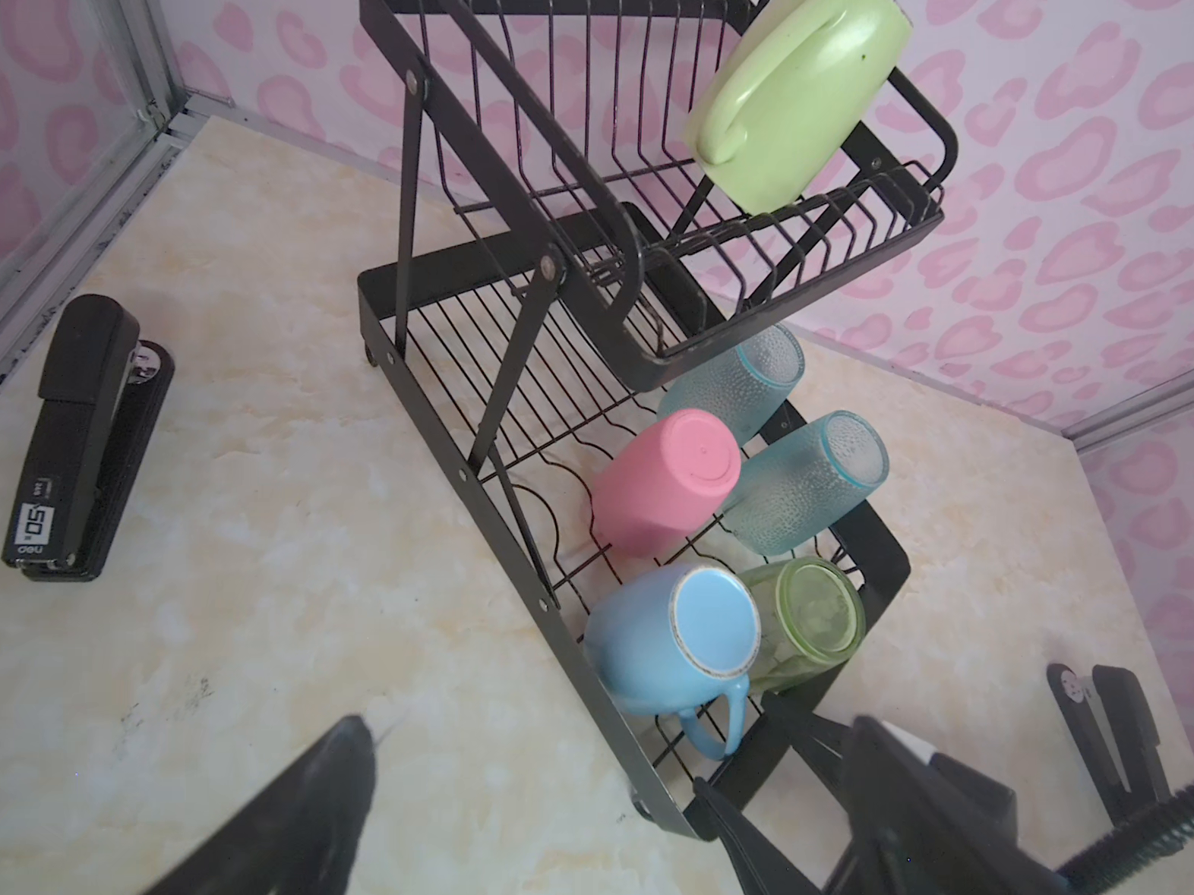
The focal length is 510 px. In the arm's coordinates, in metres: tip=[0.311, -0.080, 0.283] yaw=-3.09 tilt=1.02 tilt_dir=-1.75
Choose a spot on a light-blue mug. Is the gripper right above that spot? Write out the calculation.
Light-blue mug: pixel (670, 647)
Going straight down, the gripper lands at: (442, 760)
Gap right in the picture ≈ 0.096 m
Gap up in the picture ≈ 0.047 m
Picture right, in the arm's axes = (cos(yaw), sin(yaw)) = (cos(-3.09), sin(-3.09)) = (-0.999, -0.052)
Picture up, in the arm's axes = (-sin(yaw), cos(yaw)) = (0.052, -0.999)
Move = gap right × picture right + gap up × picture up = 0.096 × (-0.999, -0.052) + 0.047 × (0.052, -0.999) = (-0.093, -0.052) m
New position = tip + move = (0.311, -0.080) + (-0.093, -0.052) = (0.218, -0.132) m
Distance to move = √((-0.093)² + (-0.052)²) = 0.107 m
Lined up (within 0.02 m)? 0.107 ≥ 0.02, so no
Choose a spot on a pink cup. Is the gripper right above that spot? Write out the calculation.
Pink cup: pixel (659, 491)
Going straight down, the gripper lands at: (442, 760)
Gap right in the picture ≈ 0.102 m
Gap up in the picture ≈ 0.137 m
Picture right, in the arm's axes = (cos(yaw), sin(yaw)) = (cos(-3.09), sin(-3.09)) = (-0.999, -0.052)
Picture up, in the arm's axes = (-sin(yaw), cos(yaw)) = (0.052, -0.999)
Move = gap right × picture right + gap up × picture up = 0.102 × (-0.999, -0.052) + 0.137 × (0.052, -0.999) = (-0.095, -0.142) m
New position = tip + move = (0.311, -0.080) + (-0.095, -0.142) = (0.216, -0.222) m
Distance to move = √((-0.095)² + (-0.142)²) = 0.171 m
Lined up (within 0.02 m)? 0.171 ≥ 0.02, so no
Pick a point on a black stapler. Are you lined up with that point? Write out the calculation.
Black stapler: pixel (108, 371)
Going straight down, the gripper lands at: (442, 760)
Gap right in the picture ≈ -0.218 m
Gap up in the picture ≈ 0.184 m
Picture right, in the arm's axes = (cos(yaw), sin(yaw)) = (cos(-3.09), sin(-3.09)) = (-0.999, -0.052)
Picture up, in the arm's axes = (-sin(yaw), cos(yaw)) = (0.052, -0.999)
Move = gap right × picture right + gap up × picture up = -0.218 × (-0.999, -0.052) + 0.184 × (0.052, -0.999) = (0.227, -0.172) m
New position = tip + move = (0.311, -0.080) + (0.227, -0.172) = (0.538, -0.252) m
Distance to move = √(0.227² + (-0.172)²) = 0.285 m
Lined up (within 0.02 m)? 0.285 ≥ 0.02, so no
